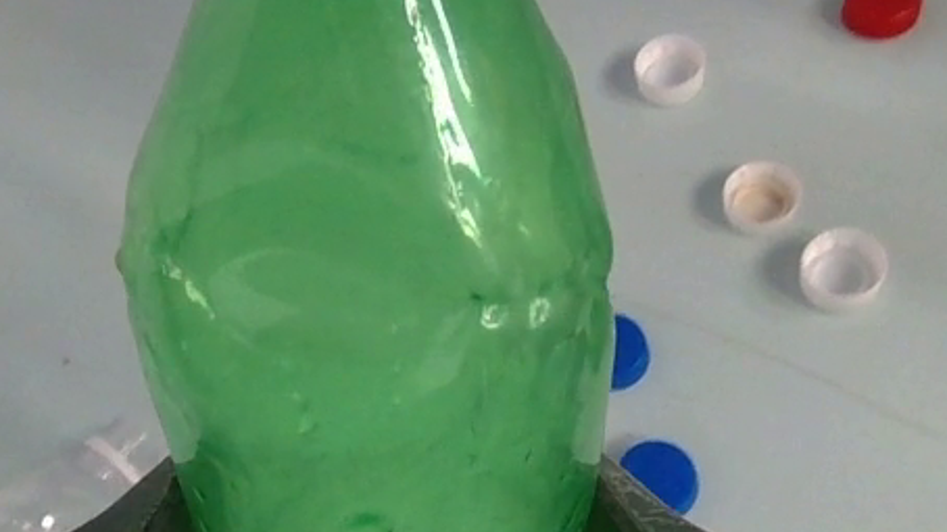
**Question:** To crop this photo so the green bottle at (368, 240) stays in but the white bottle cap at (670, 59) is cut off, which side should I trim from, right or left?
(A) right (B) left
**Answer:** A

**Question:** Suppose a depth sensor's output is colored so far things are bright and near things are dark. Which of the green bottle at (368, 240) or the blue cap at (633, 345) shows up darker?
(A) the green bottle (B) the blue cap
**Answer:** A

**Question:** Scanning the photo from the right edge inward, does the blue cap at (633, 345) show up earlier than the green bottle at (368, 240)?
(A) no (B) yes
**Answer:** B

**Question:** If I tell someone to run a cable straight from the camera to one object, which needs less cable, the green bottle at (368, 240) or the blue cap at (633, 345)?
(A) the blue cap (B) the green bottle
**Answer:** B

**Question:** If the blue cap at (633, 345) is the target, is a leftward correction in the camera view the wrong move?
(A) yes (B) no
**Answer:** A

